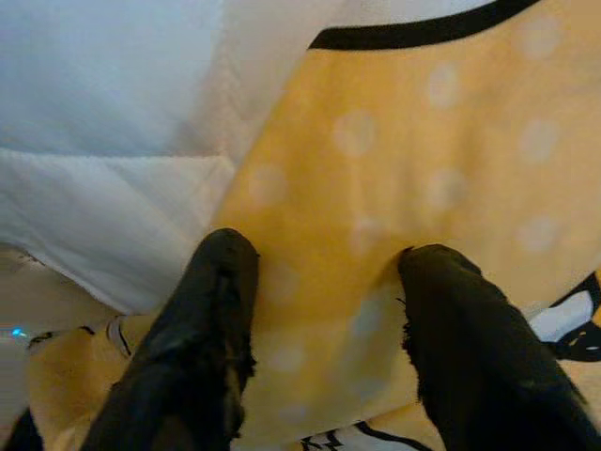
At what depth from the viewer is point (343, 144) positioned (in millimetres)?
98

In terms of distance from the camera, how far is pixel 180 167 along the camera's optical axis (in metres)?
0.105

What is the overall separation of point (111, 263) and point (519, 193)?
0.402 feet

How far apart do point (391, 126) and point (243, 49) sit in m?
0.042

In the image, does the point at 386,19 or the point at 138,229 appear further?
the point at 138,229

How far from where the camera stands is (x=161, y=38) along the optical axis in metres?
0.094

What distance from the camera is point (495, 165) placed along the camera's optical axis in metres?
0.095

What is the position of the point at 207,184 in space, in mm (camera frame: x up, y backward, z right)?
(10, -106, -26)

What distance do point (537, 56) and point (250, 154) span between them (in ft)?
0.244

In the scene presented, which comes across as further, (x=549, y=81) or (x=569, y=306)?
(x=569, y=306)

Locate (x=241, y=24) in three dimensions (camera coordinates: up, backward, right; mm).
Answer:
(50, -96, -15)

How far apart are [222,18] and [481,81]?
2.60 inches

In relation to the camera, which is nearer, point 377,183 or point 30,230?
point 377,183

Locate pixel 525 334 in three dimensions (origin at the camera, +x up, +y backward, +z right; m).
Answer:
(-0.018, -0.062, 0.037)

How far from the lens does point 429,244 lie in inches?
4.01

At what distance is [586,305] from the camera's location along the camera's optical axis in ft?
0.401

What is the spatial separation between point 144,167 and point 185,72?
2.8 centimetres

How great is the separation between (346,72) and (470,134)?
3.4 centimetres

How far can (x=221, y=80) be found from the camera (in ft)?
0.324

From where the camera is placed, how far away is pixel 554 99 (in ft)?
0.300

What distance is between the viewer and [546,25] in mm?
88
